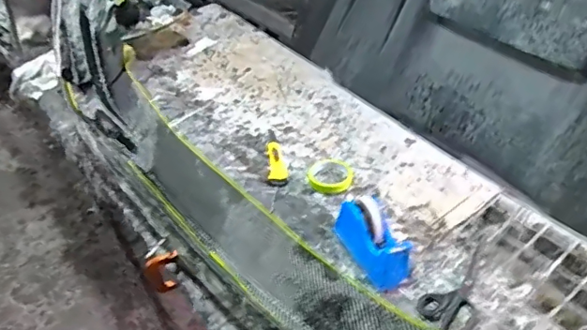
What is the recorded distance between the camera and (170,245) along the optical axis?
94.6 cm

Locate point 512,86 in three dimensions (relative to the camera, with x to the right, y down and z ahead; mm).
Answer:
(744, -267, 1836)

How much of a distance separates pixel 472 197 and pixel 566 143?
0.79 meters

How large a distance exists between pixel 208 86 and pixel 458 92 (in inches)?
37.57

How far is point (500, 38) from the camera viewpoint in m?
1.78

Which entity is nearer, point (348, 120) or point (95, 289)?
point (348, 120)

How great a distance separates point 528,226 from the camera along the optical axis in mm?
1025

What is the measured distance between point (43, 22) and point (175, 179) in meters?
0.99

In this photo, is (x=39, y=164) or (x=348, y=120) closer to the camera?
(x=348, y=120)

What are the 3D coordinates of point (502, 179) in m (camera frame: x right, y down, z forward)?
(0.719, 0.050, 1.861)

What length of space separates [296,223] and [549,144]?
105.2cm

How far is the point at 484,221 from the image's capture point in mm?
1042

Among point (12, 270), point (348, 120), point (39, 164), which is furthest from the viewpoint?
point (39, 164)

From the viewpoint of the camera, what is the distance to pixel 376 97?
2.19 meters

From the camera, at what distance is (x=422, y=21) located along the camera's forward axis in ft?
6.53

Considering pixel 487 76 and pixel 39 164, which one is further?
pixel 39 164

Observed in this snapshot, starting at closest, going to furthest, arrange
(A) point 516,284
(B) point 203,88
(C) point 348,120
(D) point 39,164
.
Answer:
1. (A) point 516,284
2. (C) point 348,120
3. (B) point 203,88
4. (D) point 39,164

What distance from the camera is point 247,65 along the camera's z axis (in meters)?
1.57

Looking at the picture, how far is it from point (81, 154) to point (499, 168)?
4.434ft

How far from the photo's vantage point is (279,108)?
1392 mm

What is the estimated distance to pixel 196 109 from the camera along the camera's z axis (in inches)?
56.17

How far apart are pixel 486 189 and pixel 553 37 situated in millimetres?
809

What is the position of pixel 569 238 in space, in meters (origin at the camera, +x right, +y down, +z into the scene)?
(0.509, 0.136, 0.998)
